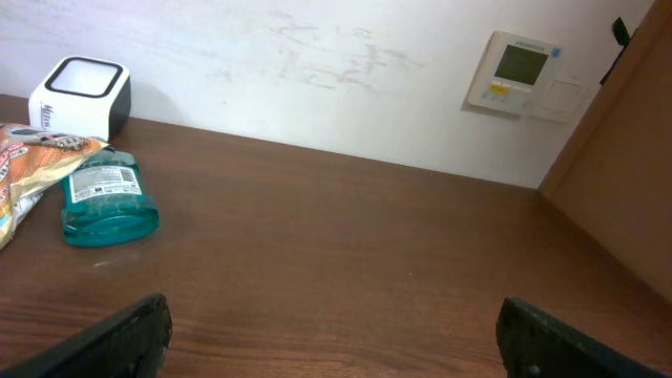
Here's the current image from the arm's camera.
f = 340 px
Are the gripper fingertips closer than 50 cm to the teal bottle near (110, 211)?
Yes
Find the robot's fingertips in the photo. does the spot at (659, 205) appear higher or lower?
Higher
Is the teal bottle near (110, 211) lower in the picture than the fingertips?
No
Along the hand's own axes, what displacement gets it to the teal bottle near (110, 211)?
Left: 20.5 cm / down: 7.7 cm / forward: 19.9 cm
